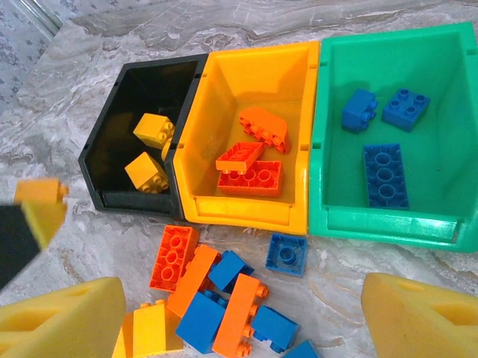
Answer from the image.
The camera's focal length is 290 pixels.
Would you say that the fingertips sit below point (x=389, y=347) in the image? No.
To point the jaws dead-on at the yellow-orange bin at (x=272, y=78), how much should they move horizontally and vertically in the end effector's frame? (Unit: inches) Right: 1.4 inches, up: 1.4 inches.
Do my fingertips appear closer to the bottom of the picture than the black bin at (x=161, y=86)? Yes.
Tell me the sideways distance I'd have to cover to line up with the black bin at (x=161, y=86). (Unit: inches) Left: 3.9 inches.
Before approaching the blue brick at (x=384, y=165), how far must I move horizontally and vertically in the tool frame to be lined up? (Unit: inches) Right: 5.0 inches, down: 1.1 inches.
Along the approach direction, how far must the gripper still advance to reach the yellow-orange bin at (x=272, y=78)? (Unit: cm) 26.9 centimetres.
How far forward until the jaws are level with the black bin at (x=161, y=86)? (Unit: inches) 12.4 inches.
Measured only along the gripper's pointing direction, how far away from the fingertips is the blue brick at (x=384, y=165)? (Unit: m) 0.169 metres.
